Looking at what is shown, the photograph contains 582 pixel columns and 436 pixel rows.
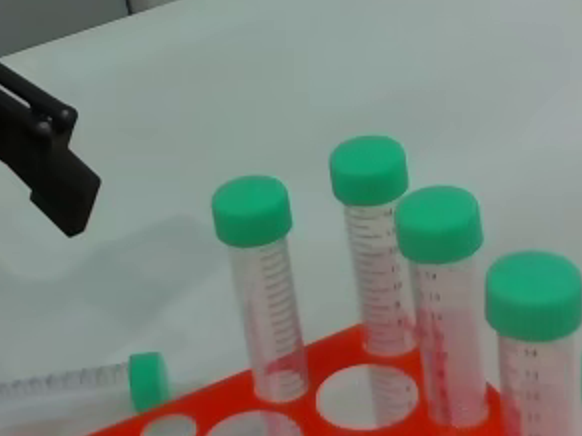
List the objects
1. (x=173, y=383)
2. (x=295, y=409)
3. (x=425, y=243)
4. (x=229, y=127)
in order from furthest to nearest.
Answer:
1. (x=229, y=127)
2. (x=173, y=383)
3. (x=295, y=409)
4. (x=425, y=243)

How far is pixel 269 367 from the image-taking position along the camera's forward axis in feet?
1.22

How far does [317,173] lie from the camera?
592 millimetres

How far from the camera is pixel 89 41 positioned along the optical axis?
2.501 feet

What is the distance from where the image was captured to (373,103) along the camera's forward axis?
2.110ft

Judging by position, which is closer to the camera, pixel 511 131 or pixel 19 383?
pixel 19 383

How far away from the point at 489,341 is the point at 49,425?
18.6 cm

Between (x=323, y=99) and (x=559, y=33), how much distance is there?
0.458 ft

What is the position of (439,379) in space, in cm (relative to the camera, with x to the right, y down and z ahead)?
(4.2, 4.6, 35.0)

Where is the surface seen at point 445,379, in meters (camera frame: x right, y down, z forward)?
(0.043, 0.045, 0.349)

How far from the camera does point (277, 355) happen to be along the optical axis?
0.37 meters

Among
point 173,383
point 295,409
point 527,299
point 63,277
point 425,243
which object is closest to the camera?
point 527,299

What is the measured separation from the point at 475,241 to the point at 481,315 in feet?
0.07

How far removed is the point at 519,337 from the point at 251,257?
0.289ft

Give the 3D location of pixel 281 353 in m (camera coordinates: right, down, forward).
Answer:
(-0.003, 0.041, 0.369)

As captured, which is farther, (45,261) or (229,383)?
(45,261)

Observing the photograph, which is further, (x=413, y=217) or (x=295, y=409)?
(x=295, y=409)

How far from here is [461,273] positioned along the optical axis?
323 mm

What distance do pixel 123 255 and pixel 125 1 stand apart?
1.81m

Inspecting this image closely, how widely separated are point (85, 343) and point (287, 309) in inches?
6.46

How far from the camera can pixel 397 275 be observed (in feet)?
1.19

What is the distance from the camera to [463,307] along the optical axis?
0.33 m

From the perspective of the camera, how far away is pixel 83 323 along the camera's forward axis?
0.51 metres
